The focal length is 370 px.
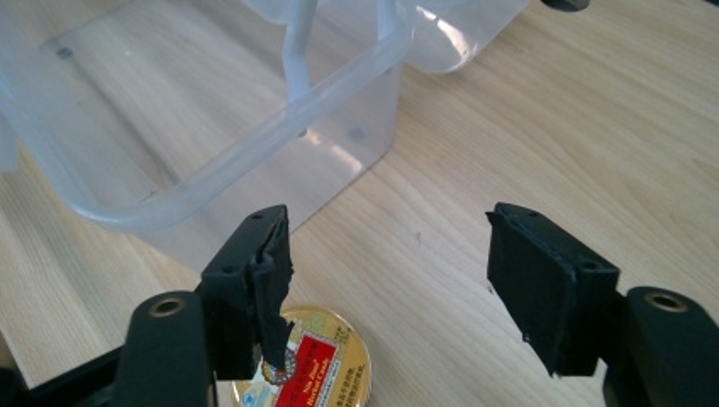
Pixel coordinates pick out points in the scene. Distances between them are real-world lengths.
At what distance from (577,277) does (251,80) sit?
298mm

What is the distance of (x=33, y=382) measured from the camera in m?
0.203

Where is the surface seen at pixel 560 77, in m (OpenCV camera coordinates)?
(0.169, -0.106, 0.307)

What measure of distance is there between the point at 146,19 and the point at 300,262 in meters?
0.296

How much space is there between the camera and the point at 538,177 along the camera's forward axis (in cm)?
26.1

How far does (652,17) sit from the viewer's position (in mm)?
342

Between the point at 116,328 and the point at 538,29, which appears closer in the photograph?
the point at 116,328

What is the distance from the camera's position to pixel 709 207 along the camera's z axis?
24.7cm

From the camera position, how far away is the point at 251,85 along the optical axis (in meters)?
0.305

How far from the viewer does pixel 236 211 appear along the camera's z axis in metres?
0.192

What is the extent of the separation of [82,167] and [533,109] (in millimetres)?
346

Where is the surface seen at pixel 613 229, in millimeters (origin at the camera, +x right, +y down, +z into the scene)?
(167, 17, 241)

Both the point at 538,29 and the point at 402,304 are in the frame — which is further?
the point at 538,29

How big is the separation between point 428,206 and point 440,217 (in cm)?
1.1

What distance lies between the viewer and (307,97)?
163 mm

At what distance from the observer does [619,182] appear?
0.846 ft

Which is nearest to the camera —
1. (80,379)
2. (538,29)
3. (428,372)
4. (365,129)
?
(80,379)
